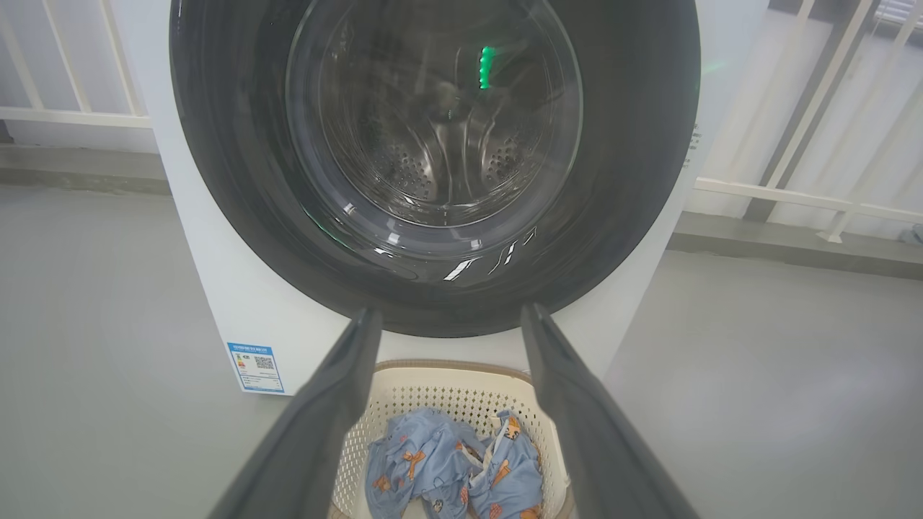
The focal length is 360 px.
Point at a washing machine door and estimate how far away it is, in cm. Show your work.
Position in the image: (634, 179)
Edge pixels: (199, 168), (680, 168)
Size in the image = 680 - 199 = 481 px
Real size ≈ 45.9 cm
Distance = focal length * real size / size in the image = 360 * 45.9 / 481 = 34.4 cm
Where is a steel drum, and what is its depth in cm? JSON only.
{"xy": [446, 166], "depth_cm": 41.8}
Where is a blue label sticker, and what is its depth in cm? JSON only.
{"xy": [254, 363], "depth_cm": 52.1}
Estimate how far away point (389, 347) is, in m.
0.504
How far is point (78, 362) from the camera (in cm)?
58.0
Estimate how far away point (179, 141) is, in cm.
35.8
